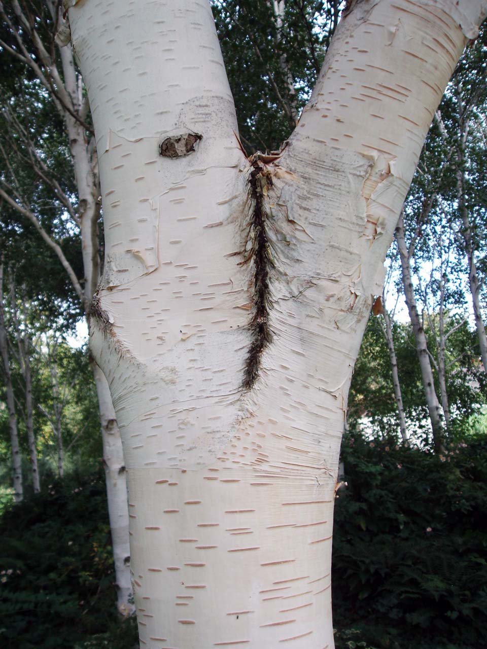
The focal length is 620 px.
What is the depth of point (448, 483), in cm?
363.3
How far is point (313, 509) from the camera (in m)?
1.20
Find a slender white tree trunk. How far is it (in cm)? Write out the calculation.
Pixel: (103, 390)
Opposite edges: (64, 47), (127, 612)
Apparent span = √((127 - 64)² + (612 - 47)²) = 569 px
True span ≈ 280.0 cm
Distance from the camera = focal length · true span / apparent span = 620 · 280.0 / 569 = 305.1 cm
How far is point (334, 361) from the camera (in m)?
1.22
